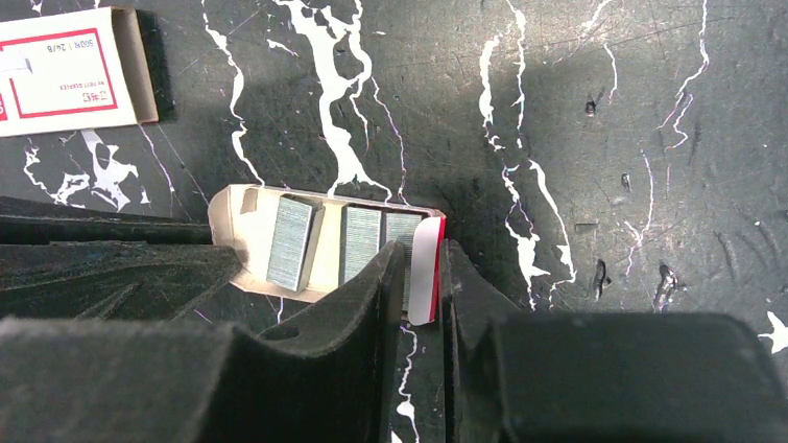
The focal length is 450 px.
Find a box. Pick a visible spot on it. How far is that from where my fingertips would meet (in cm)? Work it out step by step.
Where the fingertips would meet: pixel (419, 250), depth ~ 14.9 cm
Box: pixel (75, 79), depth ~ 15.5 cm
Ahead = object depth - fingertip depth = 15.5 - 14.9 = 0.6 cm
Right of the fingertips ~ -12.0 cm
Down from the fingertips ~ -5.8 cm
Total distance = sqrt(ahead**2 + right**2 + down**2) = sqrt(0.6**2 + (-12.0)**2 + (-5.8)**2) = 13.3 cm
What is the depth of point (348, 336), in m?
0.073
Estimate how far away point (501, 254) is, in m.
0.156
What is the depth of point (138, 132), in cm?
16.8
